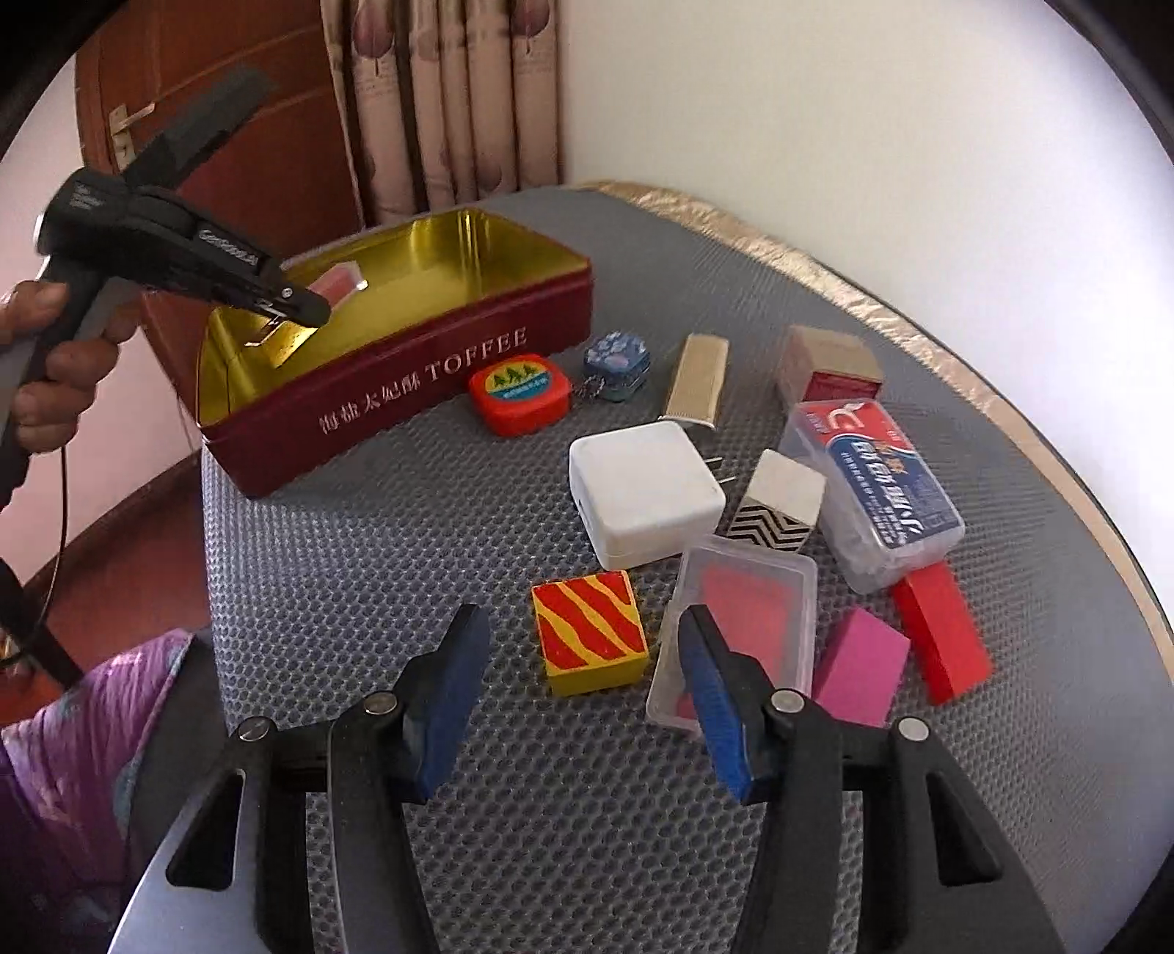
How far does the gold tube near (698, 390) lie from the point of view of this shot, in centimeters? 23.3 cm or so.
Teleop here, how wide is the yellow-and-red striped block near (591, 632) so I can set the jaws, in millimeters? Around 35 mm, I'd say.
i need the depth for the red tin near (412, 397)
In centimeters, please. I'd estimate 23.6 cm.
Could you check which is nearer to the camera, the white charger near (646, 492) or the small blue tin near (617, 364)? The white charger is nearer.
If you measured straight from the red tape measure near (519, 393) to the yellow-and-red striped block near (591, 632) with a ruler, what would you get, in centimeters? Somewhere around 13.9 cm.
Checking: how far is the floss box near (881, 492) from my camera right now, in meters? Its depth is about 0.174 m.
